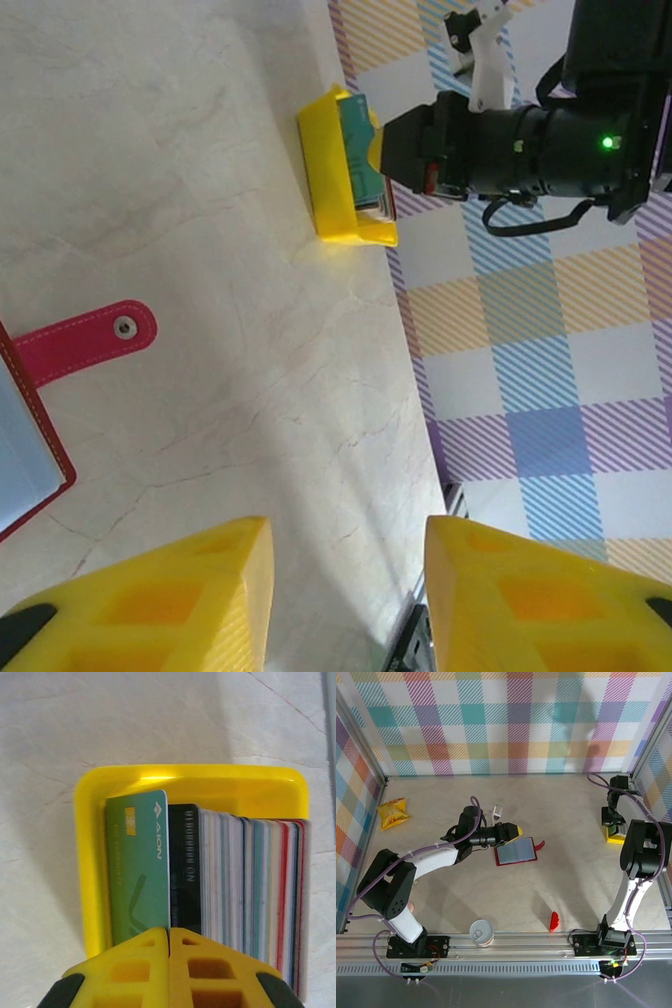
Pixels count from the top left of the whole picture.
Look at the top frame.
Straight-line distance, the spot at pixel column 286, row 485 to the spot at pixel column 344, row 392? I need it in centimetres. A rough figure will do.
12 centimeters
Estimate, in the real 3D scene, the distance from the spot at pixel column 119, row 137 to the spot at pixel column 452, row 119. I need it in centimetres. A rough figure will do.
21 centimeters
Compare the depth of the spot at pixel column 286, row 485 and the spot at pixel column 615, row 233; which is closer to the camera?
the spot at pixel column 286, row 485
